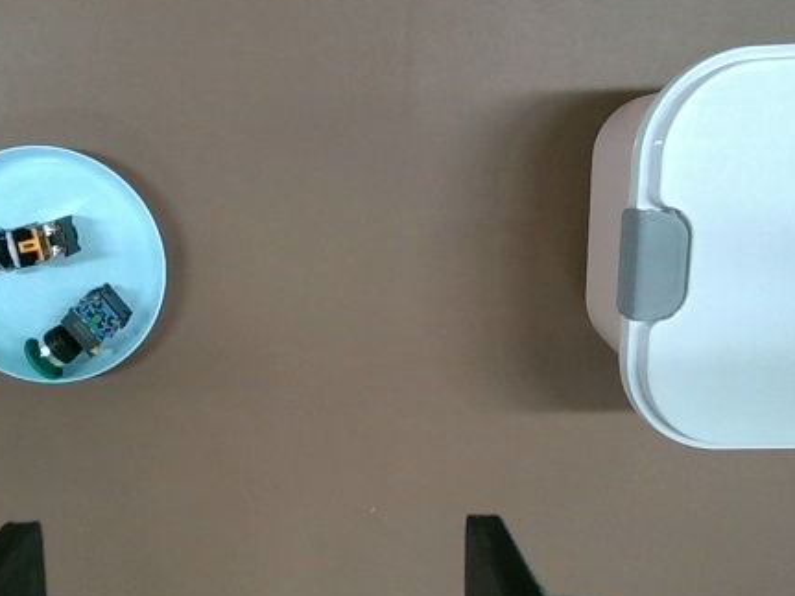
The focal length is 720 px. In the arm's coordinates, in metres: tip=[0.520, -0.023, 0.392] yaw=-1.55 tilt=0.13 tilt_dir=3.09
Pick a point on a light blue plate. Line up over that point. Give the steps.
Light blue plate: at (34, 183)
Going straight down, the gripper lands at: (295, 232)
Offset right in the picture ≈ -0.198 m
Offset up in the picture ≈ 0.042 m
Picture right, in the arm's axes = (cos(yaw), sin(yaw)) = (cos(-1.55), sin(-1.55)) = (0.021, -1.000)
Picture up, in the arm's axes = (-sin(yaw), cos(yaw)) = (1.000, 0.021)
Move = offset right * picture right + offset up * picture up = -0.198 * (0.021, -1.000) + 0.042 * (1.000, 0.021) = (0.038, 0.199) m
New position = tip + move = (0.520, -0.023) + (0.038, 0.199) = (0.558, 0.176) m
Length of the move = sqrt(0.038^2 + 0.199^2) = 0.203 m
Lined up already (within 0.02 m)? 0.203 >= 0.02, so no
